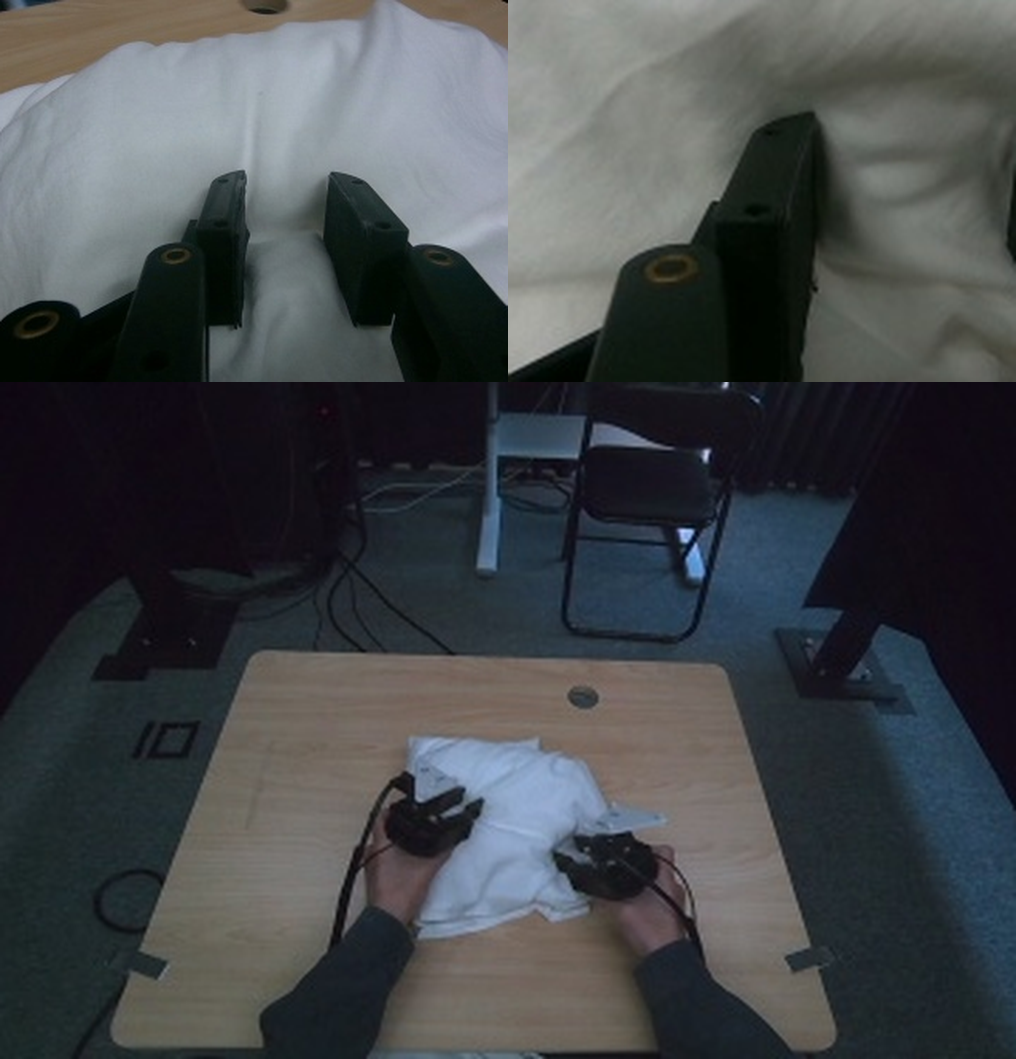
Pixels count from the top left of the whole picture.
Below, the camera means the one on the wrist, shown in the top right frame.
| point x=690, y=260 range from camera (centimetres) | 7 |
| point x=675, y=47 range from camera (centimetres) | 10 |
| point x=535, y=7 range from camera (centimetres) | 11 |
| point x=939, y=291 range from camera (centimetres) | 11 |
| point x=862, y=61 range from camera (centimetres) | 10 |
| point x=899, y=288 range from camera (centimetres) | 11 |
